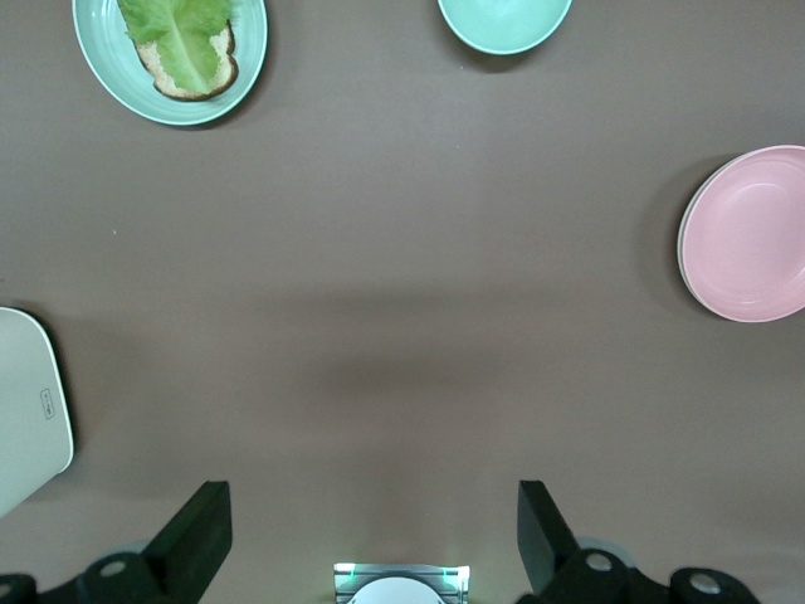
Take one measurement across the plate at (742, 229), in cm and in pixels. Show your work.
Actual size ≈ 19.1 cm
Edge pixels: (741, 156), (741, 321)
Apparent size = 321 - 156 = 165 px
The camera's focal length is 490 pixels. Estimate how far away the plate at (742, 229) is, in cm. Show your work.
Depth = focal length × actual size / apparent size = 490 × 19.1 / 165 = 56.7 cm
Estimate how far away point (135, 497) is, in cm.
67.3
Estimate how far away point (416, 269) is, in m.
0.584
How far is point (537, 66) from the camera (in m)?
0.525
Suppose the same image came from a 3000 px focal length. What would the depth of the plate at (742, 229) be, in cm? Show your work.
Depth = focal length × actual size / apparent size = 3000 × 19.1 / 165 = 347.3 cm
